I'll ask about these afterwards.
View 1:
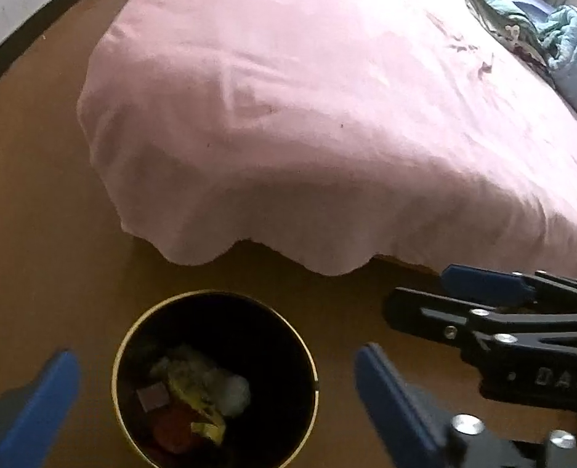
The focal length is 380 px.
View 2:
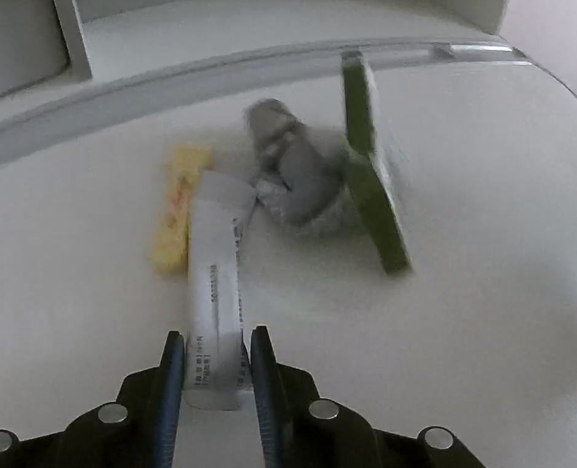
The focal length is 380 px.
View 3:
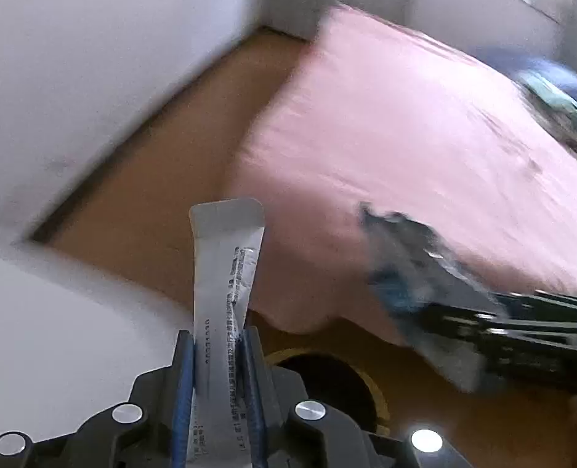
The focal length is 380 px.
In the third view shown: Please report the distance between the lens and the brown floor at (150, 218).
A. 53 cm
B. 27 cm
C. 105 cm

C. 105 cm

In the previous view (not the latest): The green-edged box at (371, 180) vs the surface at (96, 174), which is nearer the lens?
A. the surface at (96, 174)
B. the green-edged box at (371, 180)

B. the green-edged box at (371, 180)

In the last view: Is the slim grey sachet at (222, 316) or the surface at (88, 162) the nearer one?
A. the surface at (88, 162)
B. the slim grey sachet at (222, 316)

B. the slim grey sachet at (222, 316)

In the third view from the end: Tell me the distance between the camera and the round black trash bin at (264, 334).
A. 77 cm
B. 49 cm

B. 49 cm

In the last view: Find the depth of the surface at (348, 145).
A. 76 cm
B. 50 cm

A. 76 cm

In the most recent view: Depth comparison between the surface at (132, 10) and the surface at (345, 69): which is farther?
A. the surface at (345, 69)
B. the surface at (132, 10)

A. the surface at (345, 69)

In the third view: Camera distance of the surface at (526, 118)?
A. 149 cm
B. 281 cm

A. 149 cm

